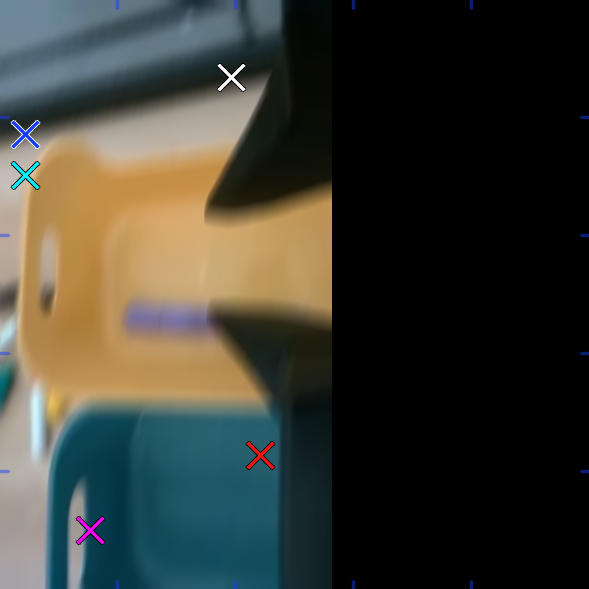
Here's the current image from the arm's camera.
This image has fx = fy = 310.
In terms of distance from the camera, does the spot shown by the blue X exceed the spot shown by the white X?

yes

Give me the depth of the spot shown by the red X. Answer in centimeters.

The camera sees the spot shown by the red X at a depth of 19.5 cm.

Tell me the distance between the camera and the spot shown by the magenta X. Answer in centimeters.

From the lens, the spot shown by the magenta X is about 16.8 cm away.

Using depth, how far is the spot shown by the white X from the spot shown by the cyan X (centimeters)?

The distance of the spot shown by the white X from the spot shown by the cyan X is about 19.4 cm.

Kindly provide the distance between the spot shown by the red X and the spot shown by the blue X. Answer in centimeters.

The spot shown by the red X and the spot shown by the blue X are 33.0 cm apart.

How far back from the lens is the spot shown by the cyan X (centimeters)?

The camera sees the spot shown by the cyan X at a depth of 27.7 cm.

